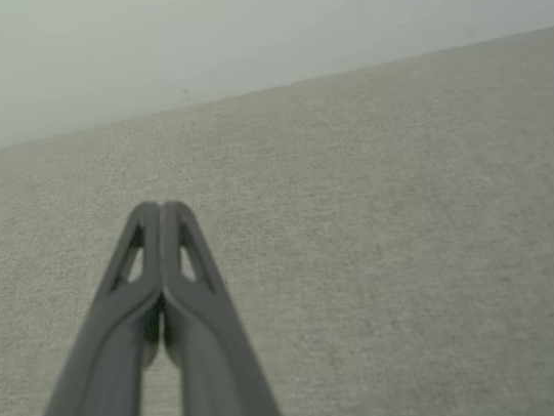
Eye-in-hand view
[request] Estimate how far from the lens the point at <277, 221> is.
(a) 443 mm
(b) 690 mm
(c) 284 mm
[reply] c
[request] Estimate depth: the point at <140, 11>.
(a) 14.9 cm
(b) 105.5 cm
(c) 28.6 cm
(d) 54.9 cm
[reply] d
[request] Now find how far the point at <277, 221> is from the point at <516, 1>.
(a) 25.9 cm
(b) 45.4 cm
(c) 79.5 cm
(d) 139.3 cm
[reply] b
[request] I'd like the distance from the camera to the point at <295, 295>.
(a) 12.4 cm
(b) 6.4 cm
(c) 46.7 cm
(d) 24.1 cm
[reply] d
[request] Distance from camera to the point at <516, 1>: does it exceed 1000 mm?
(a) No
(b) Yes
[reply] a
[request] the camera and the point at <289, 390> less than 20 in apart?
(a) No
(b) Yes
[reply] b
